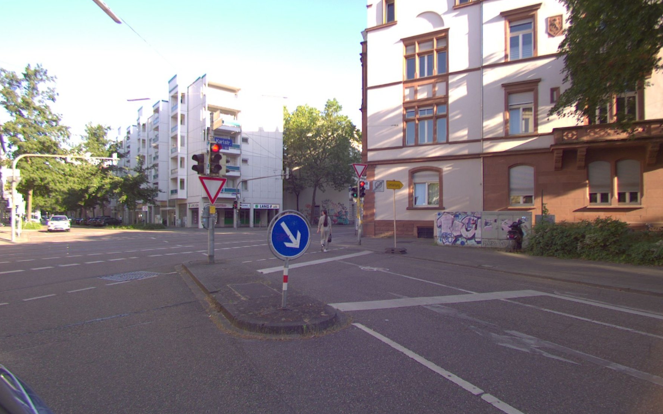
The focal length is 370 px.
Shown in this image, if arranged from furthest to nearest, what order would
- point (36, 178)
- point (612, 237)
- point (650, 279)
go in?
point (36, 178)
point (612, 237)
point (650, 279)

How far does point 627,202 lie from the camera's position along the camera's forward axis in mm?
18677

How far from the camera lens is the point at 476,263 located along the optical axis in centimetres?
1244

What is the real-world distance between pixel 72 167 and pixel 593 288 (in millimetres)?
61926

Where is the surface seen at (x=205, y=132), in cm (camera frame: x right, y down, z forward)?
(-1519, -872, 4448)

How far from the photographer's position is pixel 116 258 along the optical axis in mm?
11910

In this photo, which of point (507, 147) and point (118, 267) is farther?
point (507, 147)

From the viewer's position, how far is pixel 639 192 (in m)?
18.4

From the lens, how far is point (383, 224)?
2399cm

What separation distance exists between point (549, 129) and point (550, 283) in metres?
14.0

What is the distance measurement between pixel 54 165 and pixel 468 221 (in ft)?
173

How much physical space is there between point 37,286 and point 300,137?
49664mm

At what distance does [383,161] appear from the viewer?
78.8ft

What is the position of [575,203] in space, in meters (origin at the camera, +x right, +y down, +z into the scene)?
(12.43, -0.19, 19.38)

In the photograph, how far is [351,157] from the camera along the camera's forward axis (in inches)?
2474

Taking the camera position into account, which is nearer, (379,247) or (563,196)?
(379,247)

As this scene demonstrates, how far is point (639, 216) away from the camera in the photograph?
18218 mm

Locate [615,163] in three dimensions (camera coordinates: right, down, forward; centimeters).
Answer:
(1390, -205, 1870)

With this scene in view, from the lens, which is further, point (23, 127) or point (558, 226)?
point (23, 127)

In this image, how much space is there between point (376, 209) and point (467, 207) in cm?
552

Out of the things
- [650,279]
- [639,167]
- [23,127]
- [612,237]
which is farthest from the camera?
[23,127]

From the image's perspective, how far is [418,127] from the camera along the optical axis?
23.5 metres

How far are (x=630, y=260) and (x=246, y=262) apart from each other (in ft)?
38.2
